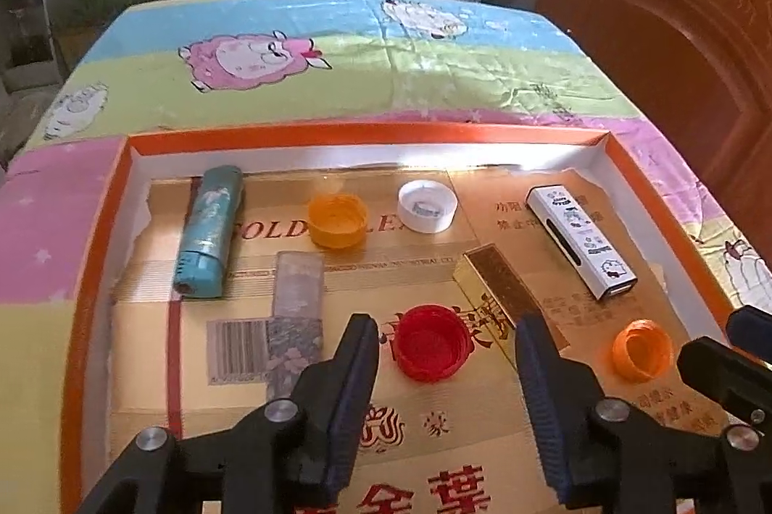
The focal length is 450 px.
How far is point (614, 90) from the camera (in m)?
0.431
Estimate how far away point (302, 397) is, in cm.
8.4
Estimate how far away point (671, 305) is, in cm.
22.8
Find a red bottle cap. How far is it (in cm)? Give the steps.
Position in the image: (432, 346)
Edges: (397, 327), (465, 360)
Size in the image = √((465 - 397)² + (360 - 327)²) = 76 px
Actual size ≈ 3.0 cm
Distance = focal length · actual size / size in the image = 450 · 3.0 / 76 = 17.8 cm
